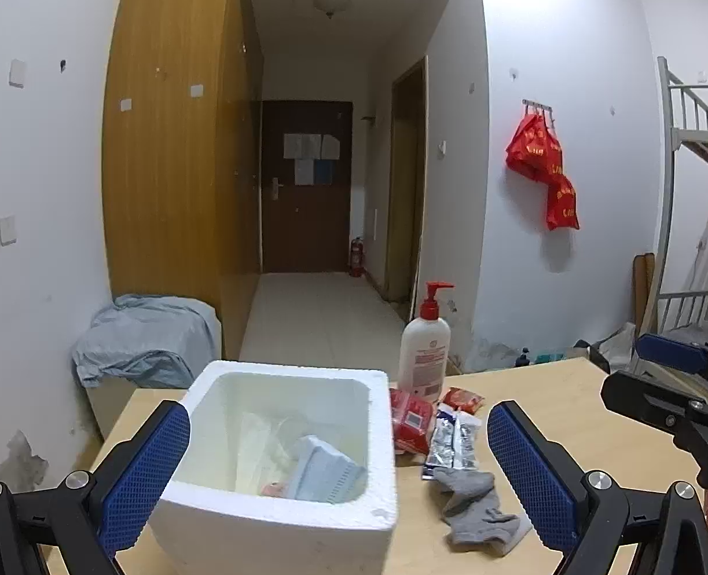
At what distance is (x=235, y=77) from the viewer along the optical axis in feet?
5.811

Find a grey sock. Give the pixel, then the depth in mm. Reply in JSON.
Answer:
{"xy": [474, 504], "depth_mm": 330}

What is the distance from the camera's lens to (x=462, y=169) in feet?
5.973

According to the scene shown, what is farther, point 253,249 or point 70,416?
point 253,249

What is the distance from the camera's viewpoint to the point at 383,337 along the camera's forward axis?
2.582m

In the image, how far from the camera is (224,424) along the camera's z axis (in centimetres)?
31.3

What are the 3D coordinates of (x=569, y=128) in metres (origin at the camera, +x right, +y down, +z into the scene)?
(1.198, -0.882, 1.571)

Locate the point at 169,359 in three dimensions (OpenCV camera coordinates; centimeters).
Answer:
(-66.6, 26.0, 115.2)

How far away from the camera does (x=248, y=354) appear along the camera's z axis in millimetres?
2238

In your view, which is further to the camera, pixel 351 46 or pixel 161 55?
pixel 351 46

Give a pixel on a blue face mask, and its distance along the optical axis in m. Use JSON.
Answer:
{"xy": [323, 470], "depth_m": 0.242}

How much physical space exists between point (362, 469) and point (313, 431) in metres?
0.093

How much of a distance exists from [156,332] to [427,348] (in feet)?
3.861

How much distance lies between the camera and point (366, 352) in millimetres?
2346

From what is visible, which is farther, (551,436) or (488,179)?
(488,179)

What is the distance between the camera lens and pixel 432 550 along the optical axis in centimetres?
28.3

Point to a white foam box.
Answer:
(289, 480)

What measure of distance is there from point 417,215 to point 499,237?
42.58 inches

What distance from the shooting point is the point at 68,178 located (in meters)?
1.039

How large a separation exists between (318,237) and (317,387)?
3.909 meters
